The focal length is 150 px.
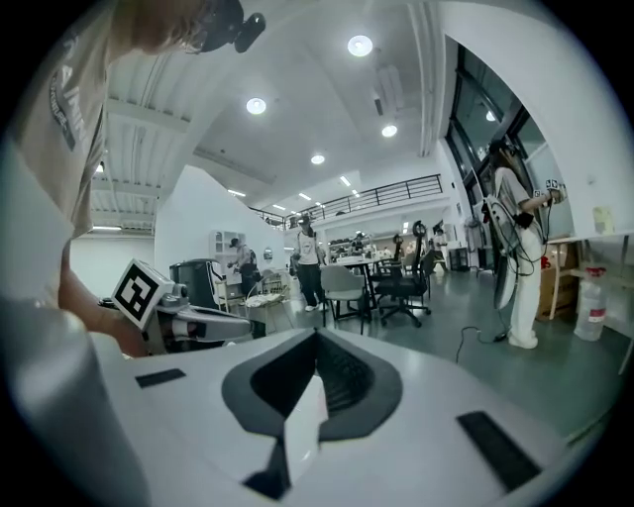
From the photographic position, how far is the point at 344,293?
1.489 m

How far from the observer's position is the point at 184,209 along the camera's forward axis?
2.655m

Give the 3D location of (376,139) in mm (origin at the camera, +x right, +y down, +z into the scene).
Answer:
(2173, -4351, 4622)

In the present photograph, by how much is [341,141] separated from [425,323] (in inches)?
244.42

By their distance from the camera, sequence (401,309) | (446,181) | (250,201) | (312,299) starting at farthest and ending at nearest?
(250,201)
(446,181)
(312,299)
(401,309)

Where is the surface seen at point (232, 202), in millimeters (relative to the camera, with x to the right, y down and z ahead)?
(-2556, -1514, 3895)

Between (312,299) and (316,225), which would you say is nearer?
(312,299)

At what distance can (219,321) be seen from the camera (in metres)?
0.164

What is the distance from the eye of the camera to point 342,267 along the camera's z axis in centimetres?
139.1

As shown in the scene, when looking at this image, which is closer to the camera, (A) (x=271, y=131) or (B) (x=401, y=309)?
(B) (x=401, y=309)

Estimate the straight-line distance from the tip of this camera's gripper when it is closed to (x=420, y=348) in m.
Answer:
1.455

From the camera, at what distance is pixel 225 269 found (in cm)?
336.4

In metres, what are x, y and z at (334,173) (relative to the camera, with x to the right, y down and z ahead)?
(0.710, -3.831, 6.599)

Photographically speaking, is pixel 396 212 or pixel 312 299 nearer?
pixel 312 299

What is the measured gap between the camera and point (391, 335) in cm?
132.3

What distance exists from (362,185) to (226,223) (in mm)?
5359

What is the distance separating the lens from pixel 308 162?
595.8cm

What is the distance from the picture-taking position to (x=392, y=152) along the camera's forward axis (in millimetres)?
5086

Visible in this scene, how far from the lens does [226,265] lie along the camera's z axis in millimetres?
3427

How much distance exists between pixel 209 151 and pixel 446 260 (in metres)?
9.691

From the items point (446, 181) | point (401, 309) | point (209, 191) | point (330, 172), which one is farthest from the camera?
point (330, 172)

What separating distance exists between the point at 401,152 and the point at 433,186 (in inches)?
77.13

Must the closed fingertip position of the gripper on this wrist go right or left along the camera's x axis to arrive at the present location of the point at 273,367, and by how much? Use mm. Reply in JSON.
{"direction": "left", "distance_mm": 20}

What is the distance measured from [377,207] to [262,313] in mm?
5120

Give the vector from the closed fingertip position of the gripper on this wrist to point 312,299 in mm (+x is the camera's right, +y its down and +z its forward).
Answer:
(-118, 774, 2531)

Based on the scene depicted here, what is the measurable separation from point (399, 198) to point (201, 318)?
6314mm

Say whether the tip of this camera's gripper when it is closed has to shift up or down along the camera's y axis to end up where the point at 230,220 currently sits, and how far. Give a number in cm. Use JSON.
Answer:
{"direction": "up", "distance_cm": 100.1}
